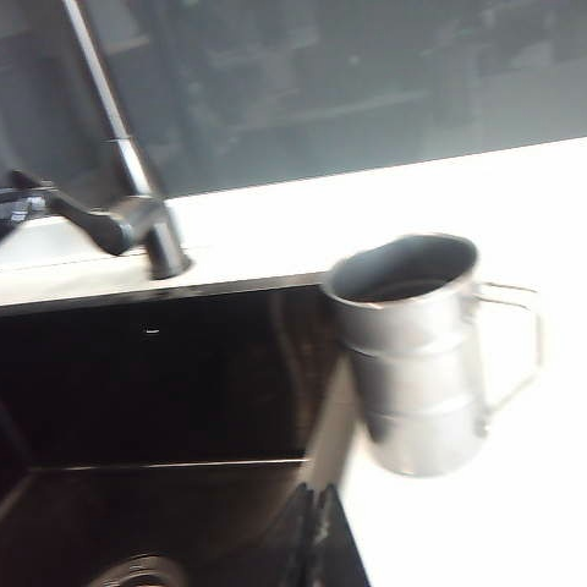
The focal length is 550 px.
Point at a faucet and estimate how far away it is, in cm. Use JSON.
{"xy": [140, 219], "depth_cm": 52.5}
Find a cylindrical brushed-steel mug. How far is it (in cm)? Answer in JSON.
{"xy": [415, 412], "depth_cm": 26.1}
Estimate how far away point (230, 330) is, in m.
0.53
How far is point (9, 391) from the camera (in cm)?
60.4
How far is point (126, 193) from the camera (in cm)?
54.7
